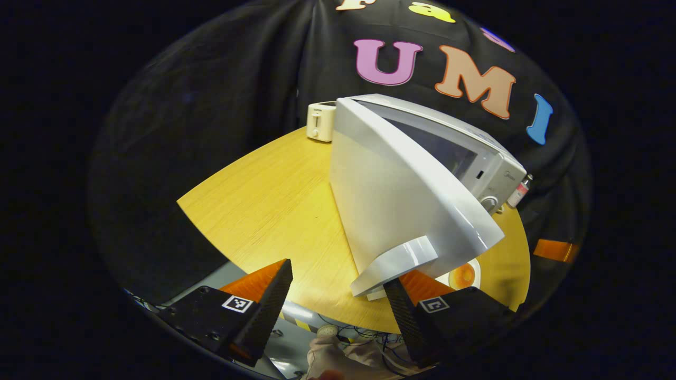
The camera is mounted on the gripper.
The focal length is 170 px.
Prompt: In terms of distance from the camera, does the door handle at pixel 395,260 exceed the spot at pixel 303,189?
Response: no

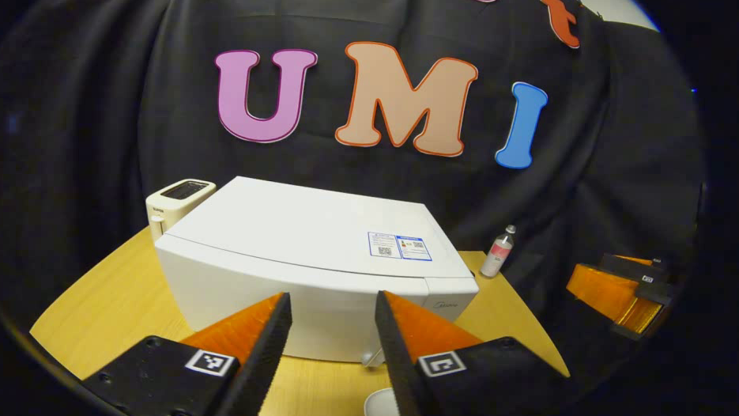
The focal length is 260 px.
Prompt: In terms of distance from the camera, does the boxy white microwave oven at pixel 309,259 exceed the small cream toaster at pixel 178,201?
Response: no

